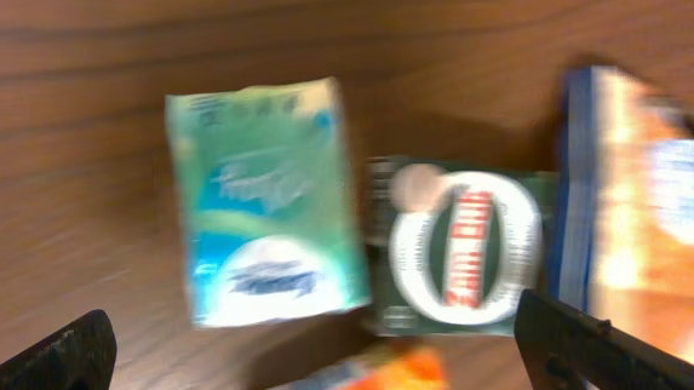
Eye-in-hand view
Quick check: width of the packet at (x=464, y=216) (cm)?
~6 cm.
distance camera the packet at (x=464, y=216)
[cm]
~13 cm.
